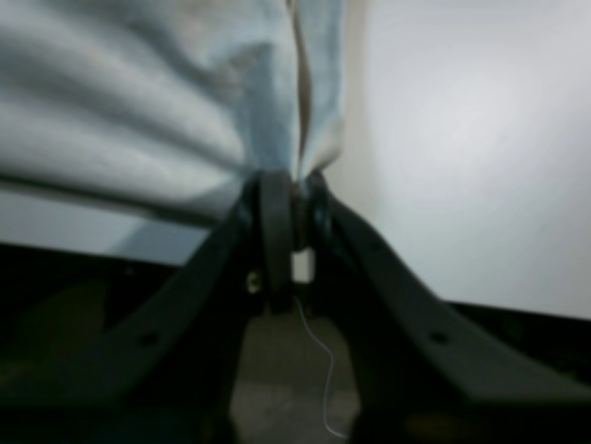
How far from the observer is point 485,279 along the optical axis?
14.4 cm

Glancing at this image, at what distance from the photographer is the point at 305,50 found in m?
0.120

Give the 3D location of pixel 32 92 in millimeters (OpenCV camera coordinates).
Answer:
(-86, -42, 110)

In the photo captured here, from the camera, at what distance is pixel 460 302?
144 mm

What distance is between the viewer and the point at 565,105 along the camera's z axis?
5.71 inches

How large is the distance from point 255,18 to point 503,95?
105 millimetres

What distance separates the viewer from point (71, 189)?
0.116 meters

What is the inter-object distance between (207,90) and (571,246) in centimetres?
16.9

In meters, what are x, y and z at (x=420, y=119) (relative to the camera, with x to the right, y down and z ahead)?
(0.050, -0.041, 0.135)

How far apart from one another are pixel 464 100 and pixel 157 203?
127 millimetres

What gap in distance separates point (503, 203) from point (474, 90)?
0.048m

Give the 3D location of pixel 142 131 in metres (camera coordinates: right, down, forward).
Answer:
(-0.053, -0.031, 0.118)

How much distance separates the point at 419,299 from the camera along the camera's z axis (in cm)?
6.7

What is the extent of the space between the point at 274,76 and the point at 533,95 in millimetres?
111

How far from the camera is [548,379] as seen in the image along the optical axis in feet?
0.162

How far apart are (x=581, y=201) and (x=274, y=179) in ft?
0.464

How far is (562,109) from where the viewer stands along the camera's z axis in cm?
14.5

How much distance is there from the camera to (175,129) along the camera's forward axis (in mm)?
118
